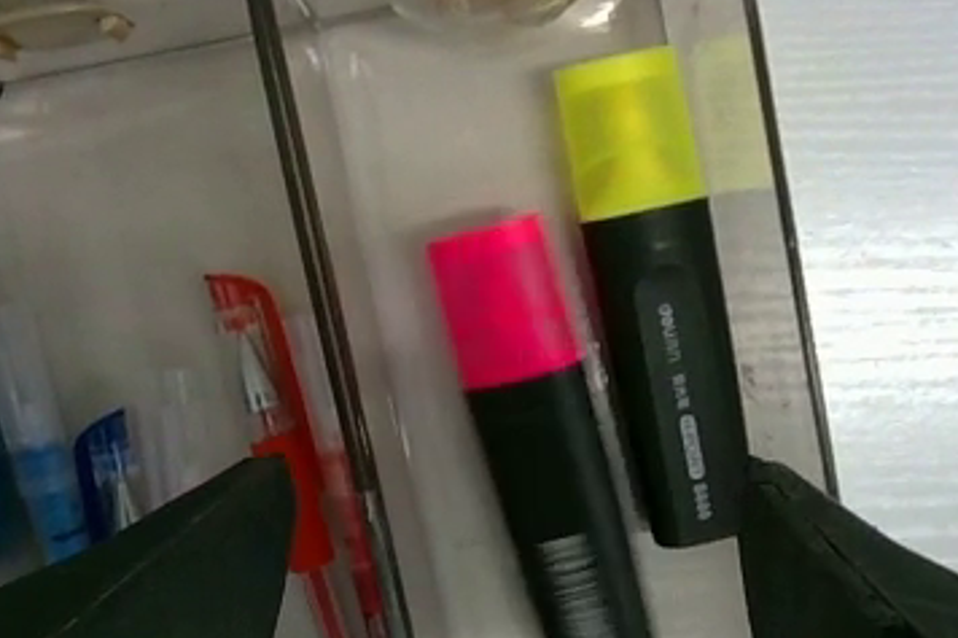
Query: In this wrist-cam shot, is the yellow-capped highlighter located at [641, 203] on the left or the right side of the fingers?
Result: From what I can see, right.
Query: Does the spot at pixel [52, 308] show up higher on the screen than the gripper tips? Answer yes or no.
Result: Yes.
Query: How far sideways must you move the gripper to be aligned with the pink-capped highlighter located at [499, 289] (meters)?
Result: About 0.004 metres to the left.
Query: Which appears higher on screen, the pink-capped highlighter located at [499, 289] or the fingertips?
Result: In the frame, the pink-capped highlighter located at [499, 289] appears higher than the fingertips.
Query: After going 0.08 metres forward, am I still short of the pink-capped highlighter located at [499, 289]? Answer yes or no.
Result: no
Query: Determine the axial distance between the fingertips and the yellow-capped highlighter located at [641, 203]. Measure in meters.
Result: I'd say 0.078 metres.
